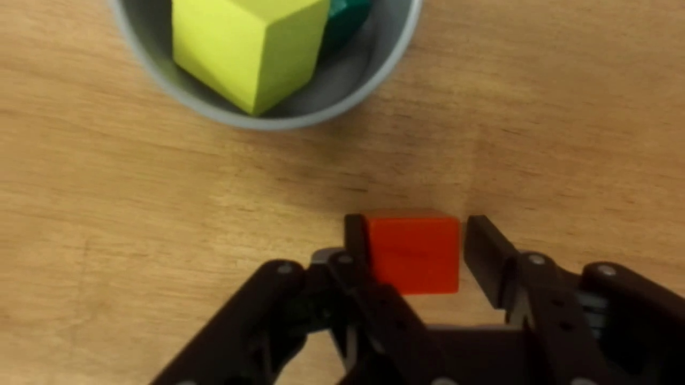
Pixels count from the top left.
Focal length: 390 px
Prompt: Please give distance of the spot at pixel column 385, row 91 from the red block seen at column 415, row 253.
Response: Best guess: 0.072 meters.

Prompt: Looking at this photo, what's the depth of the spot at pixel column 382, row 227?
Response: Estimated at 0.139 meters.

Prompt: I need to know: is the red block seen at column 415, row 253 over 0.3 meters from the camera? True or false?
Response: false

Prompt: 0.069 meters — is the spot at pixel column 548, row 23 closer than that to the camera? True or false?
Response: false

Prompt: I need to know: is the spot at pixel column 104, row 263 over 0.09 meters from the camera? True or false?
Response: true

